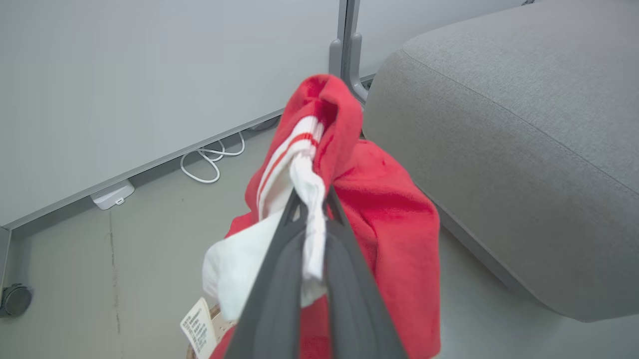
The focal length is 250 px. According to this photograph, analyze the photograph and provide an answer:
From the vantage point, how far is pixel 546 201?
321 millimetres

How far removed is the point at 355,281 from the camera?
0.200ft

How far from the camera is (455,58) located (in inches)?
16.47

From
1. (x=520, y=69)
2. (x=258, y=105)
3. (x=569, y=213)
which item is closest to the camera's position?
(x=569, y=213)

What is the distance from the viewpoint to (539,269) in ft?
1.18

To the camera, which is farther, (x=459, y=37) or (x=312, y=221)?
(x=459, y=37)

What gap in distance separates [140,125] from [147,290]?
36.9 centimetres

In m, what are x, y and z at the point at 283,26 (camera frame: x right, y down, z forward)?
(-0.090, -0.362, 0.598)

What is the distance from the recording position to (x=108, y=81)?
0.47 m

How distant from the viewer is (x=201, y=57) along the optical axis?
538 mm

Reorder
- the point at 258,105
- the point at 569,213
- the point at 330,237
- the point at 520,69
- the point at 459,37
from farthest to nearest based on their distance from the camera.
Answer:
the point at 258,105 → the point at 459,37 → the point at 520,69 → the point at 569,213 → the point at 330,237

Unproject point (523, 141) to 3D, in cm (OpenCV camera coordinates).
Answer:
(28.3, -4.2, 33.2)

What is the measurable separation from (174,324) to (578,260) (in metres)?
0.68

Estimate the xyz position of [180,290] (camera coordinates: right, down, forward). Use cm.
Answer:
(-29.5, 25.2, 50.6)

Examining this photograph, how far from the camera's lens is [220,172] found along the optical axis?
0.71 m

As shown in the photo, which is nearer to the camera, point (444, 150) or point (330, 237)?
point (330, 237)

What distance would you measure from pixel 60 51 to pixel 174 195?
38.4 cm

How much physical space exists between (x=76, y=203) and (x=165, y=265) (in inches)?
14.11

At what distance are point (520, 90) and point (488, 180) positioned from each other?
14.1 centimetres

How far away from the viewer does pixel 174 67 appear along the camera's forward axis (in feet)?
1.71

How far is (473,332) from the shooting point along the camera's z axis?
1.494ft

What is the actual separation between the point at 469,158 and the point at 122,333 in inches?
28.33

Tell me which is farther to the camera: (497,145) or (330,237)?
(497,145)
